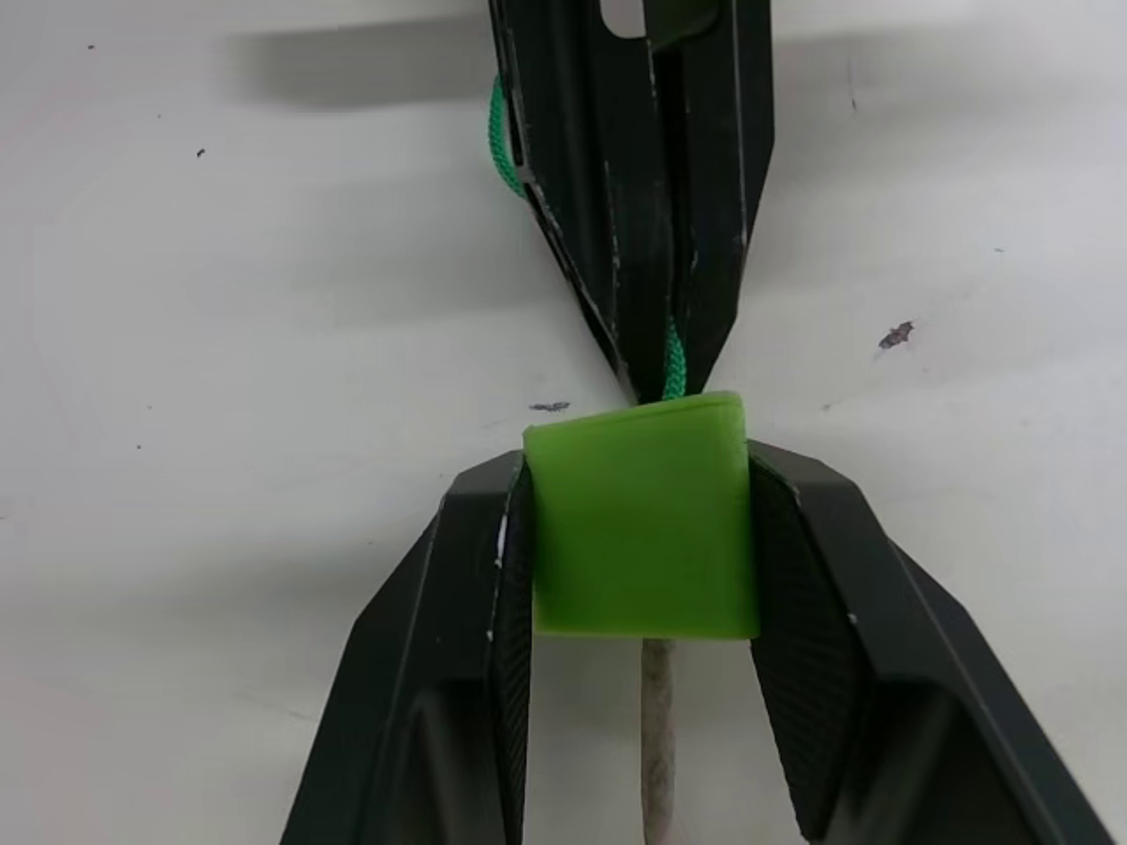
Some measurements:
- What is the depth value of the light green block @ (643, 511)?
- about 3.3 inches
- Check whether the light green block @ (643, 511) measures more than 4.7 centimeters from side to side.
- no
